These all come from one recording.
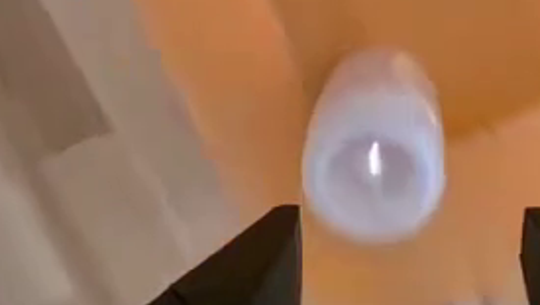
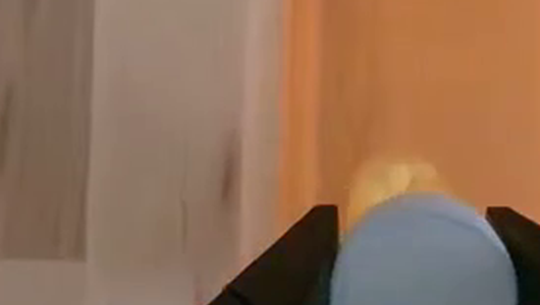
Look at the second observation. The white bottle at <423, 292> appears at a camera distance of 8 cm.
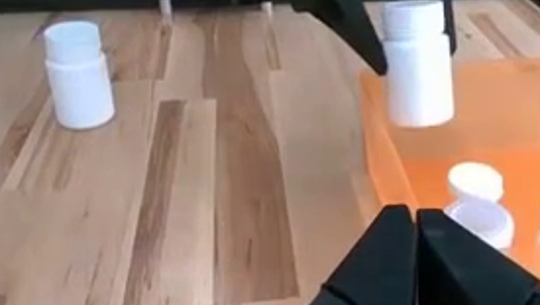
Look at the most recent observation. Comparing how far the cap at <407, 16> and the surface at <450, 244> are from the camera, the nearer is the surface at <450, 244>.
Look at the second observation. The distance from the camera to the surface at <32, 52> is 20 cm.
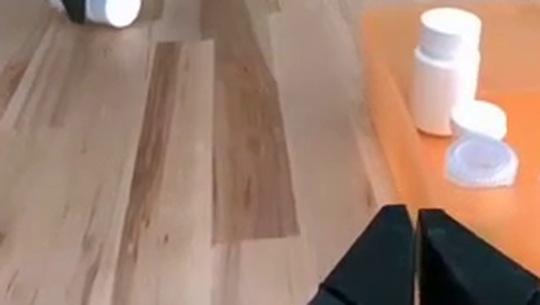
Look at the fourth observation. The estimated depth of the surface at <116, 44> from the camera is 51 cm.
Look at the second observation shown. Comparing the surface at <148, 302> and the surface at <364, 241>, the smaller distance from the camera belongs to the surface at <364, 241>.
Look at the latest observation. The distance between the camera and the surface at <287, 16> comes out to 54 cm.
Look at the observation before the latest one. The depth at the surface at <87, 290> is 35 cm.
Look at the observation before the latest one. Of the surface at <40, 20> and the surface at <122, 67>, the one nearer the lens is the surface at <122, 67>.
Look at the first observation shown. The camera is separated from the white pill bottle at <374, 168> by 14 cm.
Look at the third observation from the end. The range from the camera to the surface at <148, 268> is 19 cm.
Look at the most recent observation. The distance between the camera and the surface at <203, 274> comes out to 31 cm.
